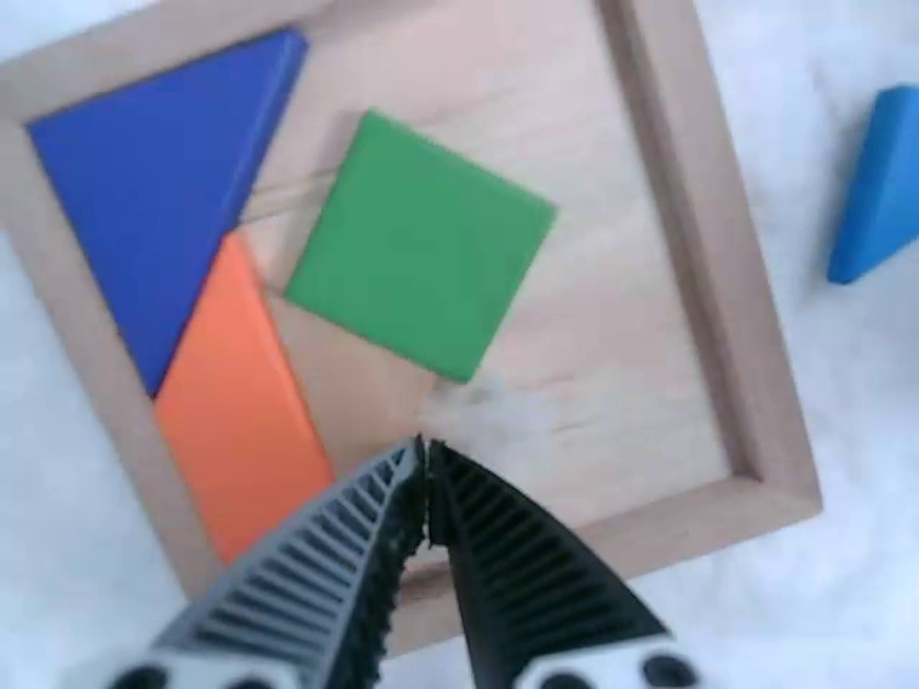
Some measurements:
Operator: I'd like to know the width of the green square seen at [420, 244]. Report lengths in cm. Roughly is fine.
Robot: approx. 4 centimetres
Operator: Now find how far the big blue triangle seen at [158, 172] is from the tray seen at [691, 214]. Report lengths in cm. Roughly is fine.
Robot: approx. 9 centimetres
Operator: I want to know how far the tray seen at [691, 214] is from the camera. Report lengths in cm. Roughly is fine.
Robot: approx. 12 centimetres
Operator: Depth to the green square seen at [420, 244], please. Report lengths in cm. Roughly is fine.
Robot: approx. 12 centimetres
